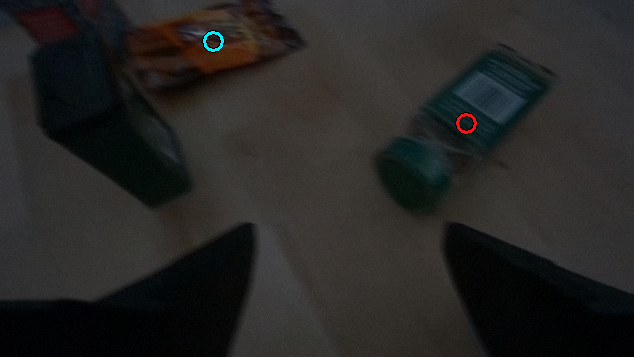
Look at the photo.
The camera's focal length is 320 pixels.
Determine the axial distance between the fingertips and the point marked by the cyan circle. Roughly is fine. 17 centimeters
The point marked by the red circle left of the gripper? no
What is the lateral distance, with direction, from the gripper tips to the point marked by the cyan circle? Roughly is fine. left: 9 centimeters
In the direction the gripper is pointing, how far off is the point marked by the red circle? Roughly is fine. 7 centimeters
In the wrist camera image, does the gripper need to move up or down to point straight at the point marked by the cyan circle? up
